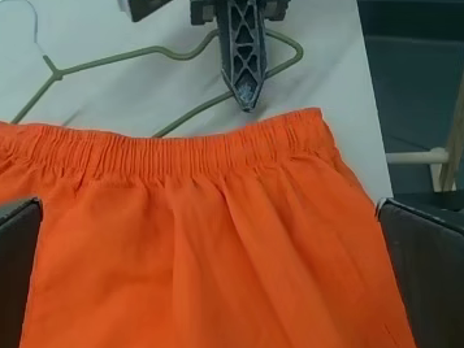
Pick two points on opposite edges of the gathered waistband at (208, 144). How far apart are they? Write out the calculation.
Real size: about 20.3 cm
Edge pixels: (10, 154), (333, 139)
Apparent size = sqrt((333 - 10)^2 + (154 - 139)^2) = 323 px
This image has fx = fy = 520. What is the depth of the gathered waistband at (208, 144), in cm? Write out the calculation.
Depth = focal length * real size / apparent size = 520 * 20.3 / 323 = 32.7 cm
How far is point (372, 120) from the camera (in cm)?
32.8
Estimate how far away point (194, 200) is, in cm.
28.8
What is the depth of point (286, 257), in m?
0.260
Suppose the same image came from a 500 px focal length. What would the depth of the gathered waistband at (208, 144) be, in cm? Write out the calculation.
Depth = focal length * real size / apparent size = 500 * 20.3 / 323 = 31.4 cm
